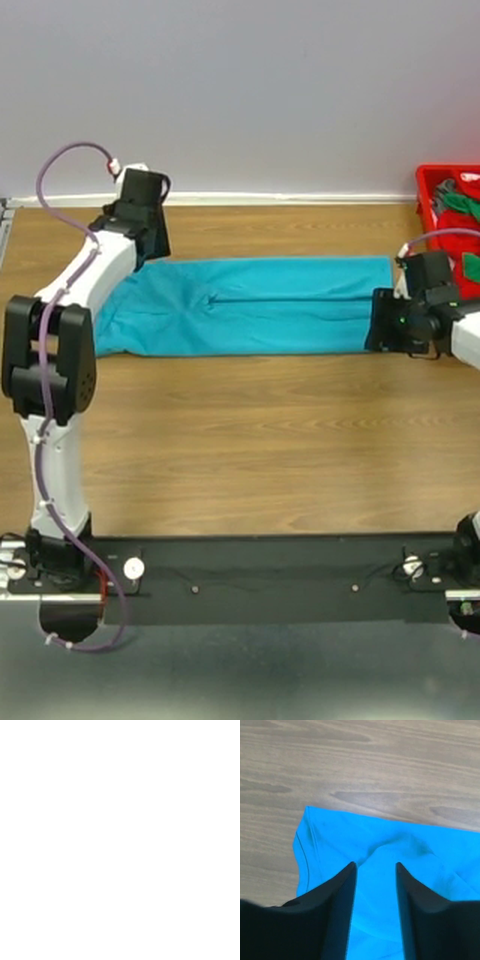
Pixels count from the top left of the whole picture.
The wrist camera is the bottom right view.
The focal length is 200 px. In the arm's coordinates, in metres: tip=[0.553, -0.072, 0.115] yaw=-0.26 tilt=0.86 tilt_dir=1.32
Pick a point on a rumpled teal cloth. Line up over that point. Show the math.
Rumpled teal cloth: at (422, 865)
Going straight down, the gripper lands at: (379, 857)
Gap right in the picture: about 0.051 m
Gap up in the picture: about -0.009 m
Picture right, in the arm's axes = (cos(yaw), sin(yaw)) = (cos(-0.26), sin(-0.26)) = (0.966, -0.257)
Picture up, in the arm's axes = (-sin(yaw), cos(yaw)) = (0.257, 0.966)
Move = gap right * picture right + gap up * picture up = 0.051 * (0.966, -0.257) + (-0.009) * (0.257, 0.966) = (0.047, -0.022) m
Goal = tip + move = (0.553, -0.072) + (0.047, -0.022) = (0.600, -0.094) m
Distance to move = sqrt(0.047^2 + (-0.022)^2) = 0.052 m
Lined up to begin with (within 0.02 m)? 0.052 >= 0.02, so no
